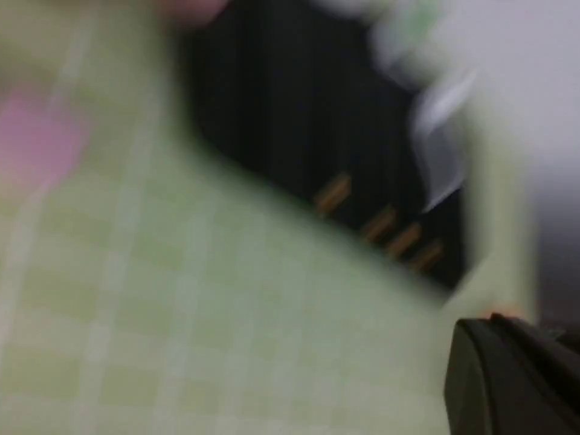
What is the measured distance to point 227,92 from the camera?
14.67 inches

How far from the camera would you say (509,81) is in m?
0.786

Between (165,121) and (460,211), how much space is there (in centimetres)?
43.2

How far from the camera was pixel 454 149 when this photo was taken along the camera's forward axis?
69.1 cm

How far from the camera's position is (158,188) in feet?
1.021

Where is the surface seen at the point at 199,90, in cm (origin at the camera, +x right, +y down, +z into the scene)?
(-5.8, -8.1, 35.0)

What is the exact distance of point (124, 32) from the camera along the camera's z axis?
316mm

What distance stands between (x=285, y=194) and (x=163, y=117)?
11.9cm

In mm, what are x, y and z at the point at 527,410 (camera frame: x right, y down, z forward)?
(37, 30, 86)

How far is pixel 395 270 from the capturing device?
55.0 cm

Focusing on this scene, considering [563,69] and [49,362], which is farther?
[563,69]

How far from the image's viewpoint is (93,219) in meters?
0.274

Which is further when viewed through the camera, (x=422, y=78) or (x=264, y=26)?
(x=422, y=78)

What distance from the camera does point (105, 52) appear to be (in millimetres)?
301

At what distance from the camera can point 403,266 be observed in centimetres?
56.7

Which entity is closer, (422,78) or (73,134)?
(73,134)

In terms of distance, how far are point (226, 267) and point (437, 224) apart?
1.205 feet

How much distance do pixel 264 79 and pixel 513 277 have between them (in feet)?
2.134

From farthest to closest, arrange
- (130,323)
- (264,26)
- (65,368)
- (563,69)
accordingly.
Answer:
(563,69), (264,26), (130,323), (65,368)

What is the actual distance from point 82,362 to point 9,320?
42mm

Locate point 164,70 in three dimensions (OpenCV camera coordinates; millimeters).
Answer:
(-77, -90, 334)

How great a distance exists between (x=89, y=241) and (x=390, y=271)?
1.112ft

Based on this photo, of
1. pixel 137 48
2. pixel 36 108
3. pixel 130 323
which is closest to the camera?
pixel 36 108
